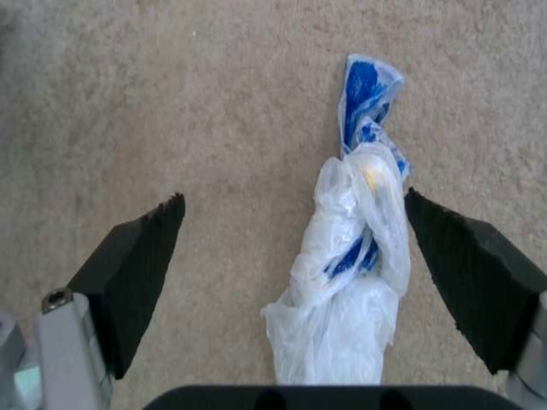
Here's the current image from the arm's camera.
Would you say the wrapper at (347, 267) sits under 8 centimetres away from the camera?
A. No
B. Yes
A
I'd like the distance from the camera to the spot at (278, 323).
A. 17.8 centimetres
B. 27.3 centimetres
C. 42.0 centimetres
A
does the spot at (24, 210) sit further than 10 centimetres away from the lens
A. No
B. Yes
B
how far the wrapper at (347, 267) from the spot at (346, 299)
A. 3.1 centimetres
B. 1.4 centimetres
B
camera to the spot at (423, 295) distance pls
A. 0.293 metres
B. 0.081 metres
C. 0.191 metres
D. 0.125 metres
C
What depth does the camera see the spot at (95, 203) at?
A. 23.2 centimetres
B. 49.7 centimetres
A
